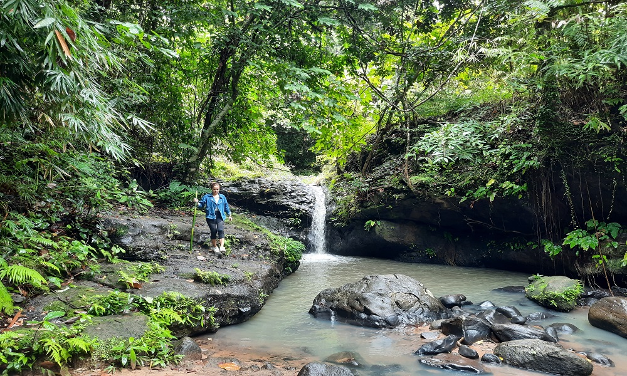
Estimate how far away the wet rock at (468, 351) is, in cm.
454.3
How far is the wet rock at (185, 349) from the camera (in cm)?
430.9
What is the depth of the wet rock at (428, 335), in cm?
534.8
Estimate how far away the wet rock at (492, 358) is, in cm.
444.9
